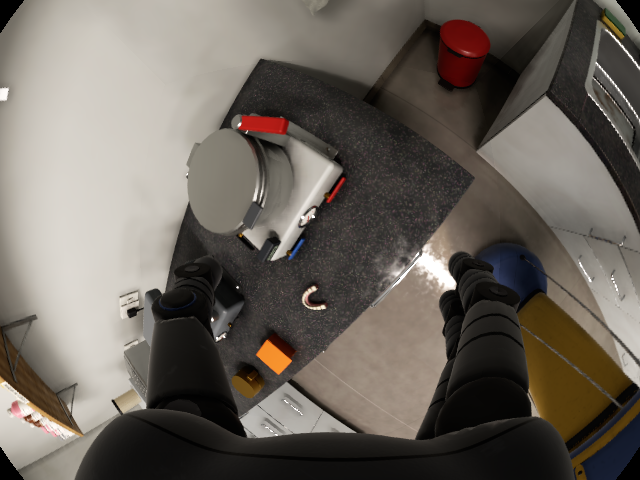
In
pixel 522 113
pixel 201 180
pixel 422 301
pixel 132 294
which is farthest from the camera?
pixel 422 301

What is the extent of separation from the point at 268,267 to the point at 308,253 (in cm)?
12.2

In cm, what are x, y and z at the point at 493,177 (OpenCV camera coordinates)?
(95.5, -34.4, 97.9)

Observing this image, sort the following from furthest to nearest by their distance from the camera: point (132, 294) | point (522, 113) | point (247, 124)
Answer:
point (132, 294), point (522, 113), point (247, 124)

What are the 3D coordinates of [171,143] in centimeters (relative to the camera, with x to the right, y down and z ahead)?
(-37.9, -24.6, 46.5)

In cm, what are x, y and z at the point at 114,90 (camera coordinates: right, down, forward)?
(-40.0, -29.1, 24.8)

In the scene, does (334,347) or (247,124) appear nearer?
(247,124)

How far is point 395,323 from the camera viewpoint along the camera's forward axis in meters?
1.34

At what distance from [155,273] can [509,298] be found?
95.8 cm

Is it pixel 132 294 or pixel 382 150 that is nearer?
pixel 382 150

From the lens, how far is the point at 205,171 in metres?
0.35

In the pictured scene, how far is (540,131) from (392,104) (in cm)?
90.5

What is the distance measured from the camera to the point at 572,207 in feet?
1.57

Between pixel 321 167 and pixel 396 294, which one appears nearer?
pixel 321 167

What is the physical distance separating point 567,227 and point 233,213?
1.30m

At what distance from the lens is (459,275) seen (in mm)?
120

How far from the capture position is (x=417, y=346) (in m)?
1.30

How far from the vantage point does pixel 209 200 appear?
361 mm

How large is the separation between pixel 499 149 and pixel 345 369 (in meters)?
1.69

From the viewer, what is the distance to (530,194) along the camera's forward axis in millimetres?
758

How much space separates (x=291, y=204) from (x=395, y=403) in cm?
180.8

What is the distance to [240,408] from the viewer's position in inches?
30.70

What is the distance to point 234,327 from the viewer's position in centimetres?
66.3
